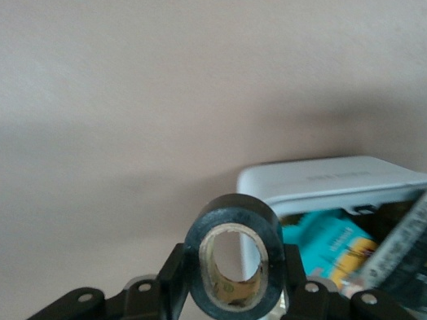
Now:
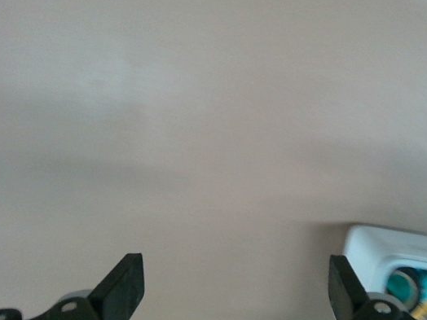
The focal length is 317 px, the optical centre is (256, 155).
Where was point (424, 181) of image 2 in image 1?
[327, 82]
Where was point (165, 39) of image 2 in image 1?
out of view
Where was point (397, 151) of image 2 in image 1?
[275, 46]
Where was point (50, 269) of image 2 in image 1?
out of view
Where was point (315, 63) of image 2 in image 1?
out of view
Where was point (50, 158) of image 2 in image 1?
out of view
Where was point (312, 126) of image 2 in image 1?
[135, 36]
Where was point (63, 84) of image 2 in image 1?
out of view
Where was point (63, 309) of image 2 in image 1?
on the gripper
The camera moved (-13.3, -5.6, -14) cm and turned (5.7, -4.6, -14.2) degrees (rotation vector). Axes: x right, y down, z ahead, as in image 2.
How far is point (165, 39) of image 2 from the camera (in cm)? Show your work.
Same point in image 1: out of view, so can't triangulate
Depth by eye ≈ 40.8 cm
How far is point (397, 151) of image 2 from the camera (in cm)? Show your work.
Same point in image 1: (275, 46)
Lens distortion: small
Without the rotation = (275, 46) rotated by (-5.7, 4.6, 14.2) degrees = (322, 90)
Shift in x = 322 - 397 = -75 px
Pixels from centre = 322 - 256 = 66 px
Depth = (focal length × move right - pixels from centre × move ahead) / shift = (317 × (-13.3) - 66 × (-14)) / (-75) = (-4216.1 - (-924)) / (-75) = -3292.1 / (-75) = 43.9 cm
